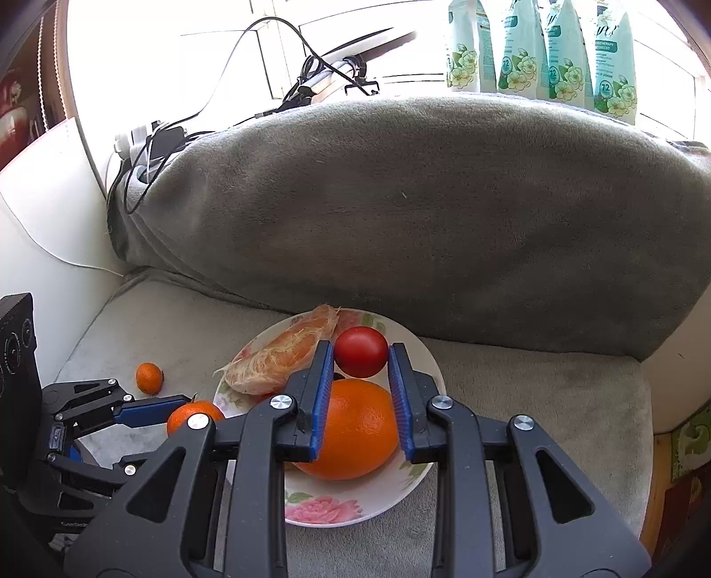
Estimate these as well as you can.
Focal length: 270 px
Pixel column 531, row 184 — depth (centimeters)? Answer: The depth is 11.7 cm.
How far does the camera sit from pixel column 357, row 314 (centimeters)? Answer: Pixel column 357, row 314 sits about 23.3 cm away.
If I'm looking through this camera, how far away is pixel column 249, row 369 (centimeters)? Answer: About 18.4 cm from the camera.
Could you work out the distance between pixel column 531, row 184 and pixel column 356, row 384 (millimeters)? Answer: Straight line: 151 mm.
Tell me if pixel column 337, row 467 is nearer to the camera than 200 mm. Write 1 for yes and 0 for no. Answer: 1
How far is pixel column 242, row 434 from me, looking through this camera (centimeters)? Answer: 6.2 cm from the camera.
